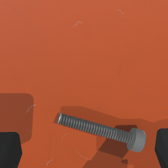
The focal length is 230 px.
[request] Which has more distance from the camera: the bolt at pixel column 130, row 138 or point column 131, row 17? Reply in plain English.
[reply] Looks like the bolt at pixel column 130, row 138.
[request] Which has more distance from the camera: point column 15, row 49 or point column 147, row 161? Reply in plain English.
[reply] Looks like point column 147, row 161.
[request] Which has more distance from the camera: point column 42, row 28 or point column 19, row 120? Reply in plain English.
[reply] Looks like point column 19, row 120.
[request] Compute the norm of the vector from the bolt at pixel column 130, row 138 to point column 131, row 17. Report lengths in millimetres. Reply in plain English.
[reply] Straight line: 60 millimeters.
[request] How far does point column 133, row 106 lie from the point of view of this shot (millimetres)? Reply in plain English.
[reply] I'd estimate 119 millimeters.
